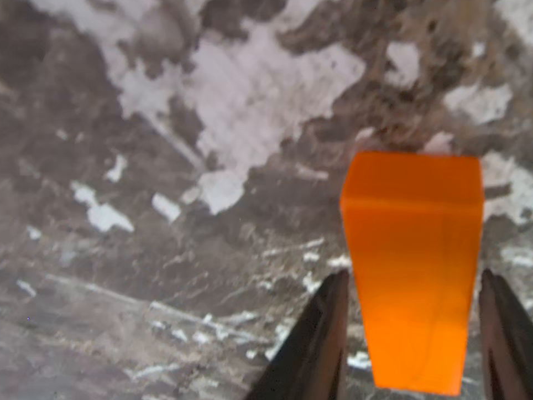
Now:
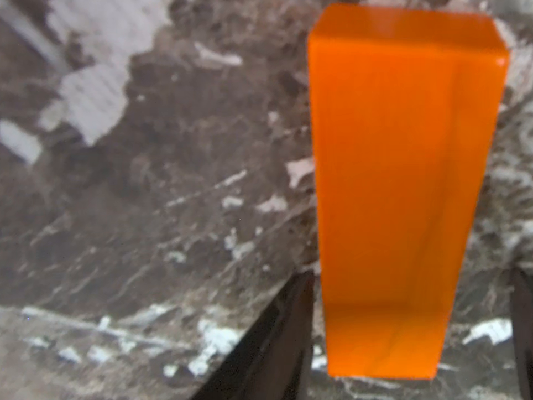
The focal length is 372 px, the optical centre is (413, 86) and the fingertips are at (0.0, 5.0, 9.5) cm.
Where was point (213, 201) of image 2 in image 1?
[297, 254]
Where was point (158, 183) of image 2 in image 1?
[259, 240]
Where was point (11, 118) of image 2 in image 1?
[163, 194]
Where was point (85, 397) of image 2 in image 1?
[186, 362]
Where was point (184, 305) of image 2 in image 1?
[267, 315]
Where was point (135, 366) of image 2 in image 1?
[225, 348]
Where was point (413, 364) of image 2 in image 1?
[440, 383]
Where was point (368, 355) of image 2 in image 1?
[405, 375]
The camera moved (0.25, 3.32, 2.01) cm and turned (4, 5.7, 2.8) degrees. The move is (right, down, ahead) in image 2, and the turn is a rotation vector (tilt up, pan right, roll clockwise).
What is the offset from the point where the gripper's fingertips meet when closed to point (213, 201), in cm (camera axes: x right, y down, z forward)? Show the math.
Same point in image 1: (297, 254)
Lens distortion: small
With the camera's turn undone = (297, 254) rotated by (-4, -5.7, -2.8) degrees = (260, 300)
Shift in y = 300 - 201 = 99 px
Pixels from centre = 300 - 86 = 214 px
Depth = (focal length * move down - pixels from centre * move ahead) / shift = (372 * 3.32 - 214 * 2.01) / 99 = (1235.04 - 430.14) / 99 = 804.9 / 99 = 8.1 cm
Right of the camera = (x - centre x) * depth / focal length = (213 - 413) * 8.1 / 372 = -4.4 cm
Down from the camera = (y - centre y) * depth / focal length = (201 - 86) * 8.1 / 372 = 2.5 cm
Offset = (right, down, depth) - fingertips = (-4.4, 2.5, 8.1) - (0.0, 5.0, 9.5) = (-4.4, -2.5, -1.4) cm
Would closing now pinch that exact spot? no
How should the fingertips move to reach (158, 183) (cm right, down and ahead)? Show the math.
Same point in image 1: (259, 240)
Lens distortion: small
With the camera's turn undone = (259, 240) rotated by (-4, -5.7, -2.8) degrees = (217, 289)
Shift in y = 289 - 183 = 106 px
Pixels from centre = 289 - 86 = 203 px
Depth = (focal length * move down - pixels from centre * move ahead) / shift = (372 * 3.32 - 203 * 2.01) / 106 = (1235.04 - 408.03) / 106 = 827.01 / 106 = 7.8 cm
Right of the camera = (x - centre x) * depth / focal length = (158 - 413) * 7.8 / 372 = -5.3 cm
Down from the camera = (y - centre y) * depth / focal length = (183 - 86) * 7.8 / 372 = 2.0 cm
Offset = (right, down, depth) - fingertips = (-5.3, 2.0, 7.8) - (0.0, 5.0, 9.5) = (-5.3, -3.0, -1.7) cm
Would closing now pinch that exact spot? no
